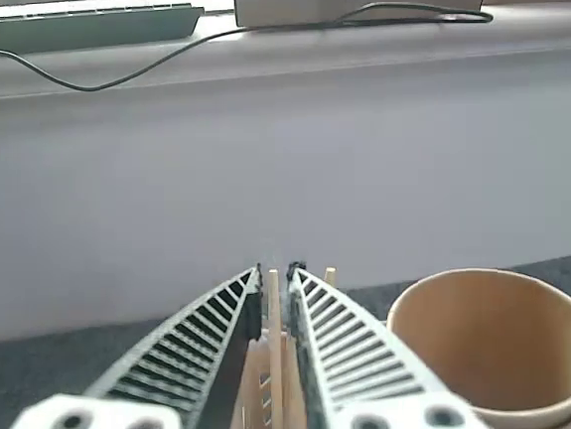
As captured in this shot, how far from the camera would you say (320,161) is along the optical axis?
1.330 feet

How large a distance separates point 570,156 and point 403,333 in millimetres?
349

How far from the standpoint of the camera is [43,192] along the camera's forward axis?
1.247 feet

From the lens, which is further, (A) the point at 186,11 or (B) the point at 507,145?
(B) the point at 507,145

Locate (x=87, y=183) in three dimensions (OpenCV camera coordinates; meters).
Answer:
(-0.170, -0.027, 0.382)

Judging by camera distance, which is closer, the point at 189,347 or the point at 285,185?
the point at 189,347

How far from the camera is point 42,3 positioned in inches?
23.67

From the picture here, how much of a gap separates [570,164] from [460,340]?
0.32 m

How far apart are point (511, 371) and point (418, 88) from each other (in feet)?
0.81

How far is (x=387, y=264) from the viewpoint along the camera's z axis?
0.48 metres

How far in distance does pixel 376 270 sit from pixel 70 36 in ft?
1.16

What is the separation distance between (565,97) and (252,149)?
0.28 metres

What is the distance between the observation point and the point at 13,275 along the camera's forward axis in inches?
16.37

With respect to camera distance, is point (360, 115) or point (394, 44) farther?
point (360, 115)

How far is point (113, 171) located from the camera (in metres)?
0.38

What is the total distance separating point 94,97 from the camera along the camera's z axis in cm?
34.7

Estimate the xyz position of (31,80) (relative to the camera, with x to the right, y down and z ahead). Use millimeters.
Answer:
(-175, -92, 305)

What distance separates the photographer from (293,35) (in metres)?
0.32

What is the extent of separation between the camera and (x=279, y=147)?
1.285 ft

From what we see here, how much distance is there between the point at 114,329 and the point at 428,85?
38.0cm

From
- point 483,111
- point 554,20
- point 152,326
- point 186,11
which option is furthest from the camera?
point 152,326

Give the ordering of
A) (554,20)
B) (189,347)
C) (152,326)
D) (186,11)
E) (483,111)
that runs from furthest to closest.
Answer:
1. (152,326)
2. (483,111)
3. (554,20)
4. (186,11)
5. (189,347)

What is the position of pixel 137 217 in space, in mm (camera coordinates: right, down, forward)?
(-135, 3, 406)
